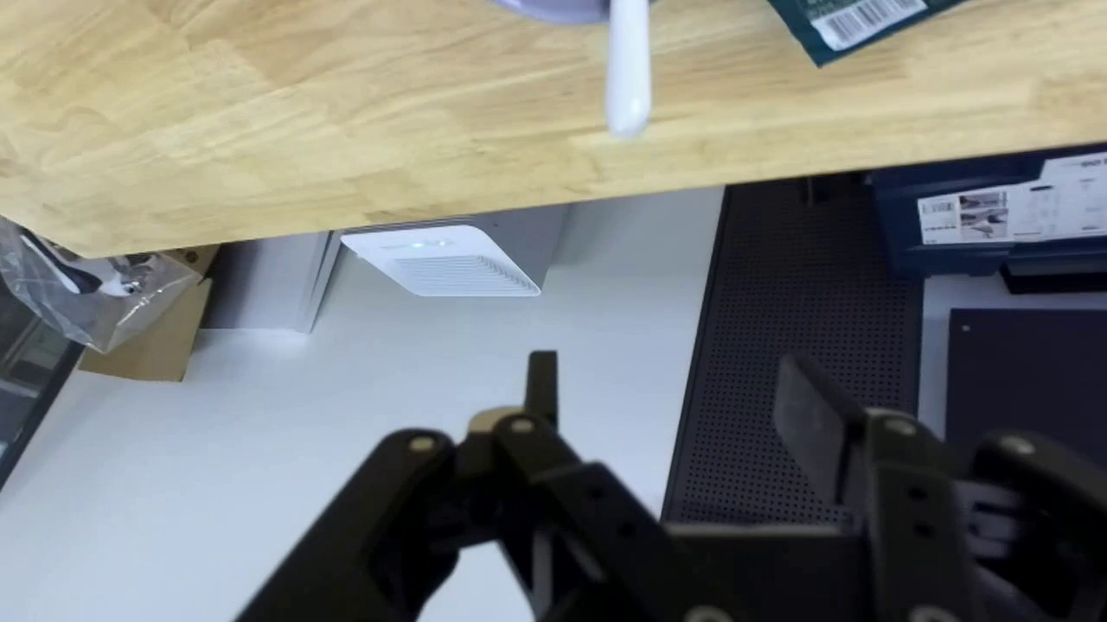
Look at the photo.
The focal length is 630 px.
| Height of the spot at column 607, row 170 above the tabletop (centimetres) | 0.0 |
